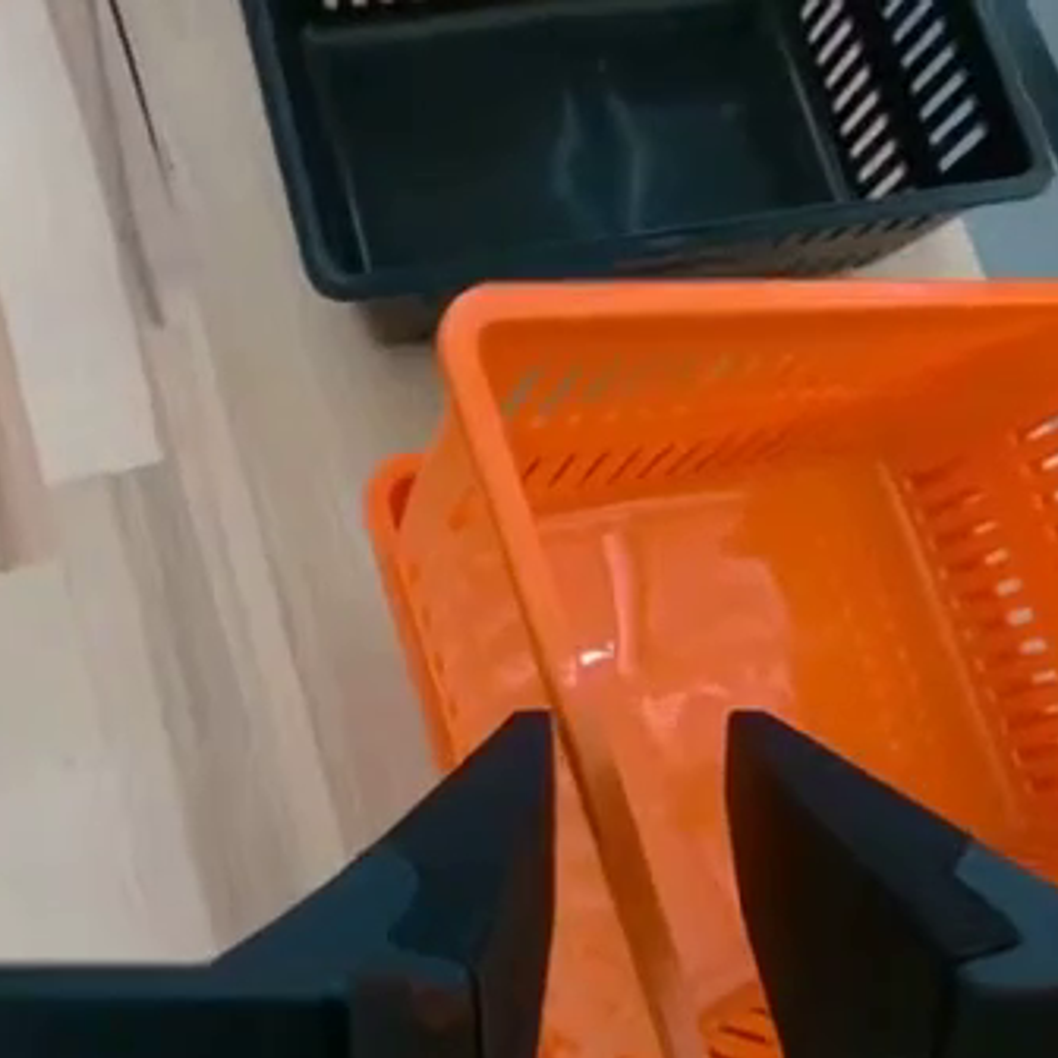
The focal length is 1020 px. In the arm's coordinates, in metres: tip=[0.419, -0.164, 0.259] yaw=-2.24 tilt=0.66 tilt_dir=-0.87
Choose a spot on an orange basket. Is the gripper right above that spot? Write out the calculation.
Orange basket: pixel (810, 502)
Spot straight below the gripper: (627, 762)
Error right in the picture ~ 0.069 m
Error up in the picture ~ 0.075 m
Picture right, in the arm's axes = (cos(yaw), sin(yaw)) = (cos(-2.24), sin(-2.24)) = (-0.620, -0.784)
Picture up, in the arm's axes = (-sin(yaw), cos(yaw)) = (0.784, -0.620)
Move = error right * picture right + error up * picture up = 0.069 * (-0.620, -0.784) + 0.075 * (0.784, -0.620) = (0.016, -0.101) m
Goal = tip + move = (0.419, -0.164) + (0.016, -0.101) = (0.435, -0.265) m
Distance to move = sqrt(0.016**2 + (-0.101)**2) = 0.102 m
Lined up (within 0.02 m)? 0.102 >= 0.02, so no
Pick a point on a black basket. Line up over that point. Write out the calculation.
Black basket: pixel (533, 140)
Spot straight below the gripper: (627, 762)
Error right in the picture ~ 0.017 m, after correcting for the viewing angle (in raw pixels, the point is left of the landing spot)
Error up in the picture ~ 0.285 m
Picture right, in the arm's axes = (cos(yaw), sin(yaw)) = (cos(-2.24), sin(-2.24)) = (-0.620, -0.784)
Picture up, in the arm's axes = (-sin(yaw), cos(yaw)) = (0.784, -0.620)
Move = error right * picture right + error up * picture up = 0.017 * (-0.620, -0.784) + 0.285 * (0.784, -0.620) = (0.213, -0.190) m
Goal = tip + move = (0.419, -0.164) + (0.213, -0.190) = (0.632, -0.354) m
Distance to move = sqrt(0.213**2 + (-0.190)**2) = 0.285 m
Lined up to begin with (within 0.02 m)? 0.285 >= 0.02, so no
